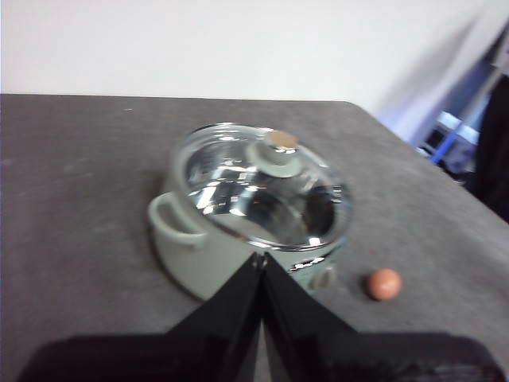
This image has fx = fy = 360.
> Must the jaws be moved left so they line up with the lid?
Yep
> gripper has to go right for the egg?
Yep
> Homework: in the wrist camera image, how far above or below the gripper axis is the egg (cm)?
Seen from the wrist camera, the egg sits off the gripper axis vertically, at 23.5 cm down.
